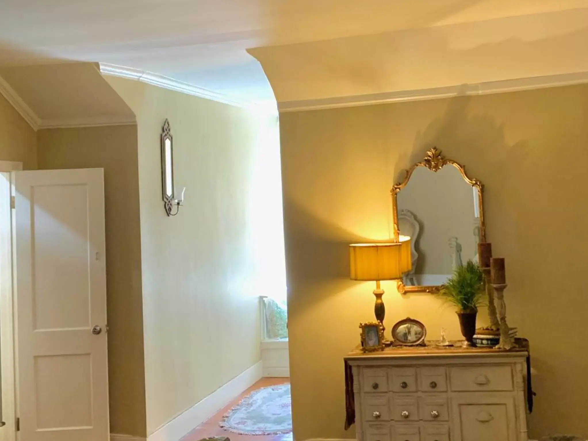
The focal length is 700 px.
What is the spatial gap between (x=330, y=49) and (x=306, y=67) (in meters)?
0.21

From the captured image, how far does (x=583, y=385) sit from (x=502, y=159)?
139cm

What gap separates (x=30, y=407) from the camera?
474 cm

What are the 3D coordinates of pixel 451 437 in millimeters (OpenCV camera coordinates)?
(848, 1168, 3757)

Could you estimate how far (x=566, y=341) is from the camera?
13.1 ft

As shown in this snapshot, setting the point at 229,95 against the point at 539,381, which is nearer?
the point at 539,381

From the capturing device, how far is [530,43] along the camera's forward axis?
375cm

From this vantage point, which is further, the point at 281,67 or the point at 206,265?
the point at 206,265

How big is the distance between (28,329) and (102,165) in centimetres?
118

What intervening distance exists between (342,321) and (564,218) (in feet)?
4.88

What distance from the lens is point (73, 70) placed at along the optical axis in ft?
14.6

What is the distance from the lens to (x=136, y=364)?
4.79 m

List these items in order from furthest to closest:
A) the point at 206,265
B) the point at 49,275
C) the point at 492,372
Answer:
1. the point at 206,265
2. the point at 49,275
3. the point at 492,372

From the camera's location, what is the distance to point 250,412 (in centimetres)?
564

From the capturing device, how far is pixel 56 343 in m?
4.74

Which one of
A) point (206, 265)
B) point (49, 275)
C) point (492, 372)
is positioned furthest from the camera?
point (206, 265)

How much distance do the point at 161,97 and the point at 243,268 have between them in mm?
1964

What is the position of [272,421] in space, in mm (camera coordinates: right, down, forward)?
(-160, 1515, 5370)

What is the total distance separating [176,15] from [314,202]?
1531 millimetres

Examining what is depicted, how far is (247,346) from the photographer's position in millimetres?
6529

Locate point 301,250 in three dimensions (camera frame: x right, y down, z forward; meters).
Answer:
(0.05, 0.19, 4.45)

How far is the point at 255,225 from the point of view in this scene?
6.74 metres

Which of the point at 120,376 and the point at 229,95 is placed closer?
the point at 120,376
